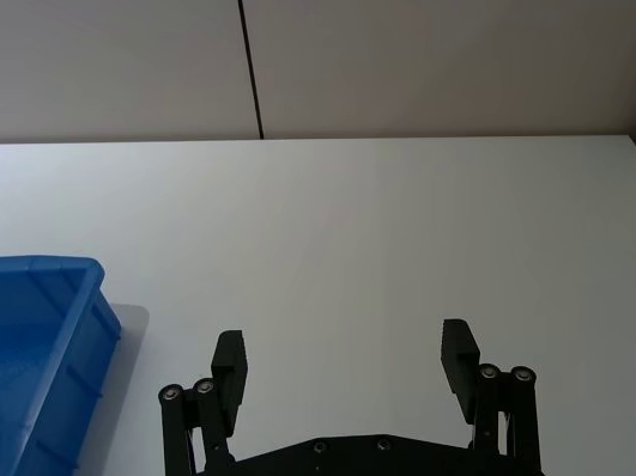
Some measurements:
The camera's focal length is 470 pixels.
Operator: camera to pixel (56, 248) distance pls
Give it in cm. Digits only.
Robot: 44.9
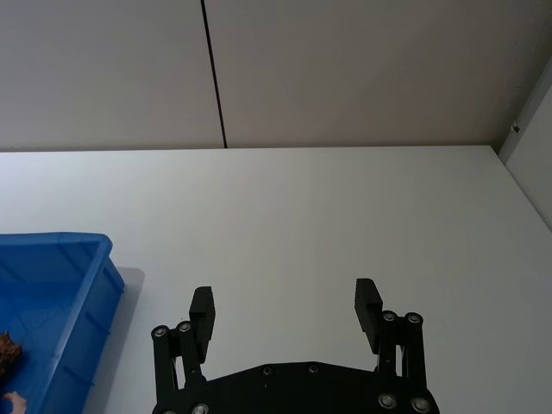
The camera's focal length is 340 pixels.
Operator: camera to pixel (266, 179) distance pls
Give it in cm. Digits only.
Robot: 49.3
